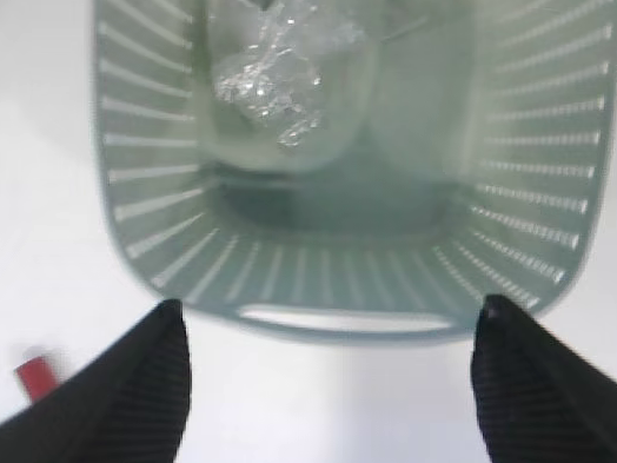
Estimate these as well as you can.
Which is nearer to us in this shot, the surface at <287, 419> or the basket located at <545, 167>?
The basket located at <545, 167>
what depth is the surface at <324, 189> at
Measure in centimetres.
26.0 cm
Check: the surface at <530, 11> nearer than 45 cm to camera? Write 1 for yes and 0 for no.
1
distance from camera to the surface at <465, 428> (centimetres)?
27.6 cm
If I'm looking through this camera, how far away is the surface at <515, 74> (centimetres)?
24.0 cm
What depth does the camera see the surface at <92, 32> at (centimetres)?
25.5 cm
